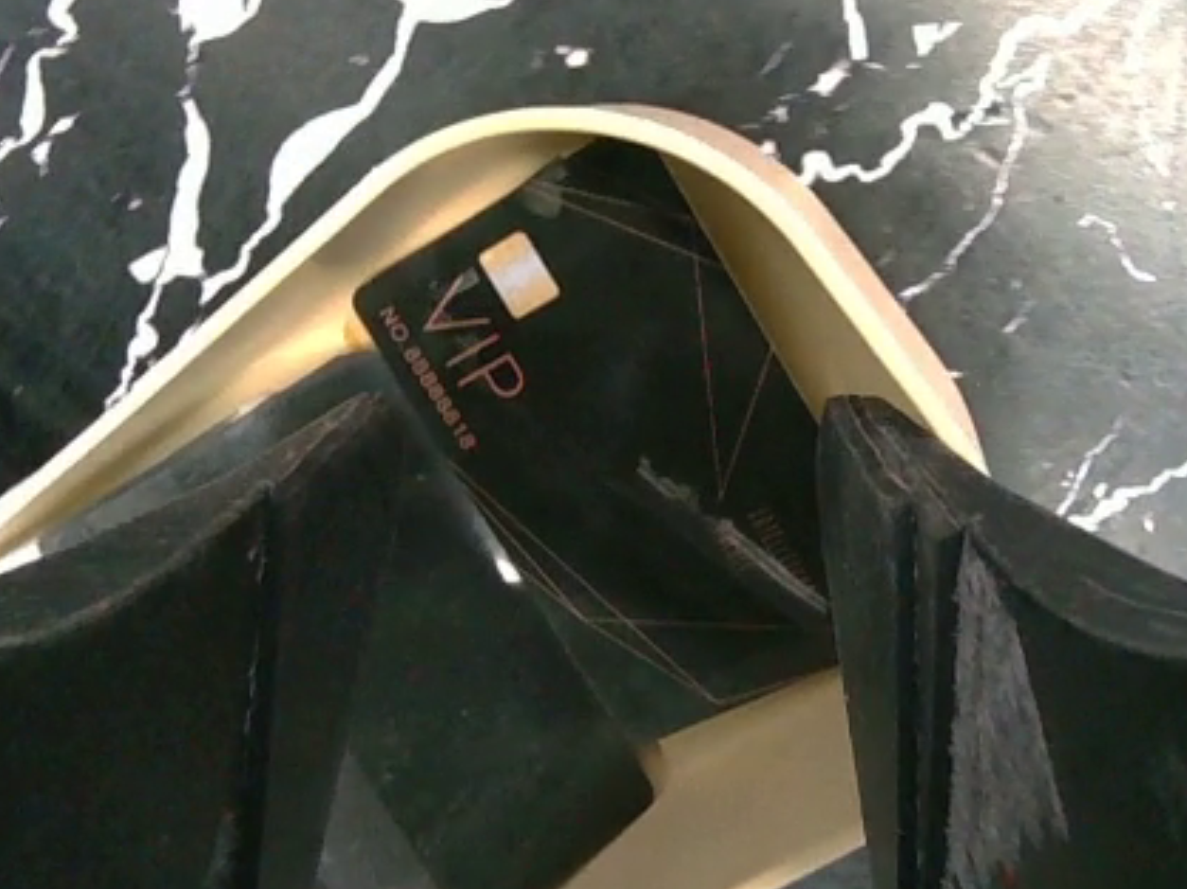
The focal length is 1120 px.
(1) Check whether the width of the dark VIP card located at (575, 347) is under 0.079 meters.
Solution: yep
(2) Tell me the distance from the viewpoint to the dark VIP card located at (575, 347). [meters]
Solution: Somewhere near 0.166 meters.
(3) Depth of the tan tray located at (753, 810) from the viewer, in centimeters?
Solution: Approximately 16.2 centimeters.
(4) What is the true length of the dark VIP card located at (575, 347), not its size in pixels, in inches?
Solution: close to 3.3 inches
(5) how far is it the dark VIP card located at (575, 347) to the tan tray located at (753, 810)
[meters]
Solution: That's roughly 0.073 meters.
